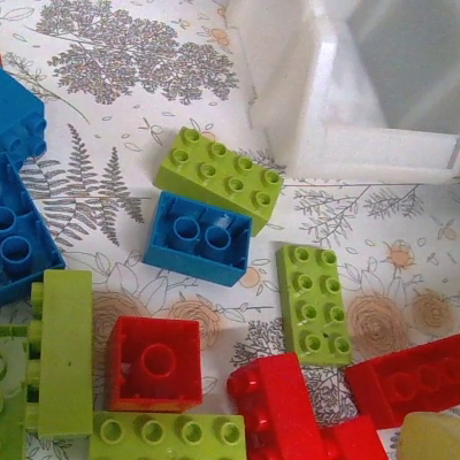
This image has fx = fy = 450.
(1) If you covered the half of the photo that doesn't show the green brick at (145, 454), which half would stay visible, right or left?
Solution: left
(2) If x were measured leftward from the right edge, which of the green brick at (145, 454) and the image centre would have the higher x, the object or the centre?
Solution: the object
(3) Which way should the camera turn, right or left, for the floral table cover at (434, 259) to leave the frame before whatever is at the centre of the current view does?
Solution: left
